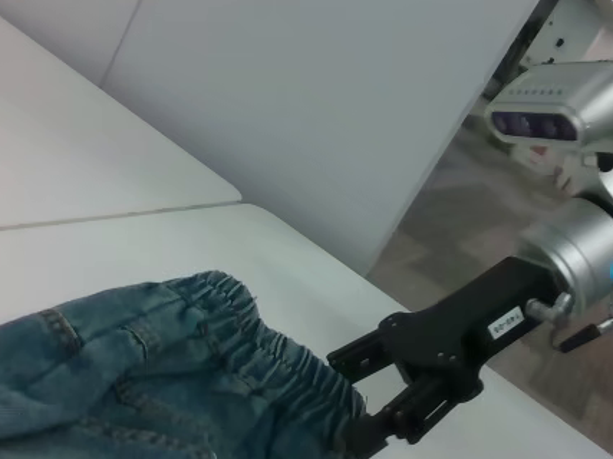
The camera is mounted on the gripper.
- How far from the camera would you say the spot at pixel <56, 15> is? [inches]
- About 40.0in.
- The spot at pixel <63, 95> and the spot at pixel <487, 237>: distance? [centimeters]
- approx 355.6cm
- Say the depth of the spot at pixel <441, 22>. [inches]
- I'd say 33.7in.
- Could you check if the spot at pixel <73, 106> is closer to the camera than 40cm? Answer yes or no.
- no
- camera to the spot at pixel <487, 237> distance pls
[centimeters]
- It's about 426.7cm away.
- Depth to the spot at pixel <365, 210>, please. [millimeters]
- The camera is 902mm from the spot at pixel <365, 210>.
